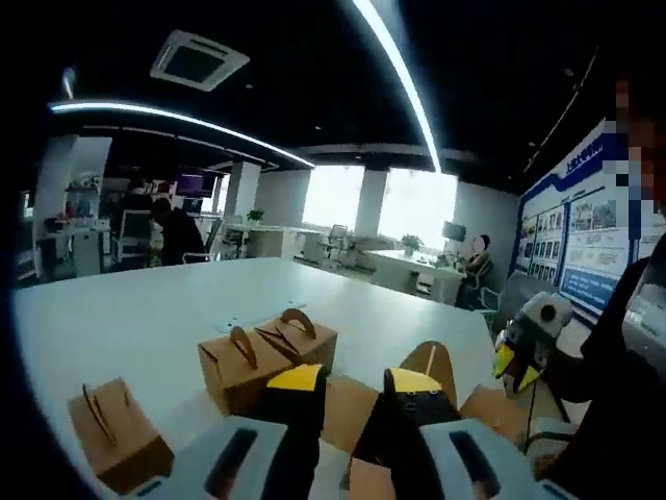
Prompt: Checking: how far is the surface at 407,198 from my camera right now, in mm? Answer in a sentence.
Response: The camera is separated from the surface at 407,198 by 4408 mm.

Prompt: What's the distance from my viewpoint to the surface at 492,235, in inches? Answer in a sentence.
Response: In this image, the depth of the surface at 492,235 is roughly 147.3 in.

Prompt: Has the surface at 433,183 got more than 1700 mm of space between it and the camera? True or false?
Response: True

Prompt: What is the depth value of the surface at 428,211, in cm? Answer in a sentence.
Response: The camera is separated from the surface at 428,211 by 429.2 cm.

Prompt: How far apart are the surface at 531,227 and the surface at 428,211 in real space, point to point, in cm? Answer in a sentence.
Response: The surface at 428,211 lies at a distance from the surface at 531,227 of about 217.6 cm.

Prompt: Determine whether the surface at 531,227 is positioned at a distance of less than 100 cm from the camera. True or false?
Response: False

